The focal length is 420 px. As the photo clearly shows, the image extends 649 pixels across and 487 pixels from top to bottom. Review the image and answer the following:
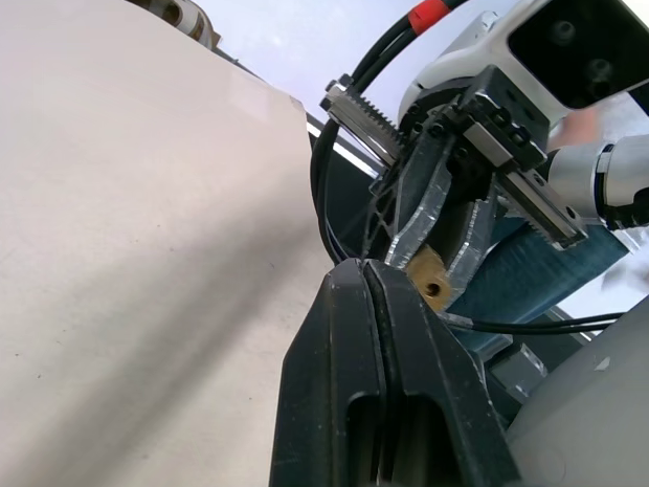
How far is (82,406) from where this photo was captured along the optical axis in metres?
0.196

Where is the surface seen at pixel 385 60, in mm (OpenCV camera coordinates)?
(25, -76, 171)

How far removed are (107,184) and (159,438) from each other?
18.4cm

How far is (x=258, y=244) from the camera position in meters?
0.356

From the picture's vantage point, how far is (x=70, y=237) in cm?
25.3

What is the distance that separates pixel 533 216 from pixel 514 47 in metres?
0.060

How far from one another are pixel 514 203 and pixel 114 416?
208 mm

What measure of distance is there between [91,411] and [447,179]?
19.4 centimetres

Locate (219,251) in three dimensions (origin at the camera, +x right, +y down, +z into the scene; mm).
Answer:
(-82, 7, 322)

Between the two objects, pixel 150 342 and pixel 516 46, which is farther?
pixel 150 342

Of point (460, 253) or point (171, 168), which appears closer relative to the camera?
point (460, 253)

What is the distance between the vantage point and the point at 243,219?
366 mm

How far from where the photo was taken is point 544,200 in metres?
0.152

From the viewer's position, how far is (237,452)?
22.6 centimetres

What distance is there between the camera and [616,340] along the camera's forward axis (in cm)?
25.2

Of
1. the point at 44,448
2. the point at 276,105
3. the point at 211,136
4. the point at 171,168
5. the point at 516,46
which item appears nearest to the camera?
the point at 516,46

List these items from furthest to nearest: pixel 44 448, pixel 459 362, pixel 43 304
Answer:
pixel 43 304 > pixel 44 448 > pixel 459 362

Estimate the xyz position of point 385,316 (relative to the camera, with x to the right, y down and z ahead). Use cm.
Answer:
(1.0, 1.2, 7.0)

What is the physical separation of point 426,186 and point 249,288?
206mm

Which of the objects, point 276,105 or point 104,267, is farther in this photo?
point 276,105

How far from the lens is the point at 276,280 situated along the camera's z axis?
13.33 inches

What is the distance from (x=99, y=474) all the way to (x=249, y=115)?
1.365 ft

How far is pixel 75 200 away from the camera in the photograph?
27.3 cm
